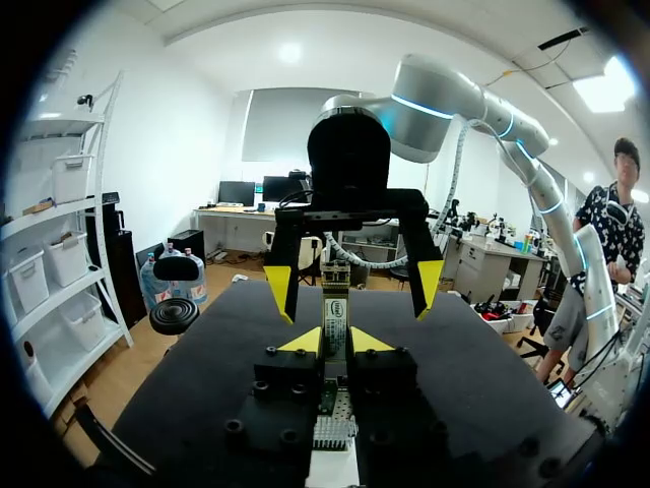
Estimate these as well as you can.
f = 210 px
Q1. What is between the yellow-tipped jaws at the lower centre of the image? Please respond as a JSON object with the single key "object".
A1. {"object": "slim metallic module with a printed label"}

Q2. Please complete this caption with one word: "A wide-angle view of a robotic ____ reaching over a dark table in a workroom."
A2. arm

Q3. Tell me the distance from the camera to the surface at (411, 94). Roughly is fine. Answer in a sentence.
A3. The z-distance from the camera to the surface at (411, 94) is 0.2 meters.

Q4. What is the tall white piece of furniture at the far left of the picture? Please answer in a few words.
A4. A shelving unit

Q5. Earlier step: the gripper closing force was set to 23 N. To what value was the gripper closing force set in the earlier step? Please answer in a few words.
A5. 23 N

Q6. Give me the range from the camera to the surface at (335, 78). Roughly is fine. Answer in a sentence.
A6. In this image, the depth of the surface at (335, 78) is roughly 2.2 meters.

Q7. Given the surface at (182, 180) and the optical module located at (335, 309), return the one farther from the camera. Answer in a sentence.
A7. Between the surface at (182, 180) and the optical module located at (335, 309), the more distant from the lens is the surface at (182, 180).

